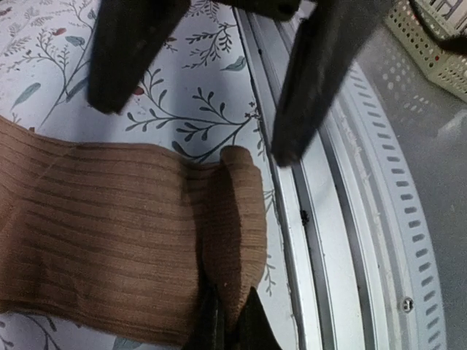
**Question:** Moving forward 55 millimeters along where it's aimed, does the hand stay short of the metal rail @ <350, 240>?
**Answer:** no

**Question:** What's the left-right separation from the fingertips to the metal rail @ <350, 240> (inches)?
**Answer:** right: 2.7 inches

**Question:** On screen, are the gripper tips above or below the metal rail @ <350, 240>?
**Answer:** below

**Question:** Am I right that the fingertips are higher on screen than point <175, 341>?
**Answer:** yes

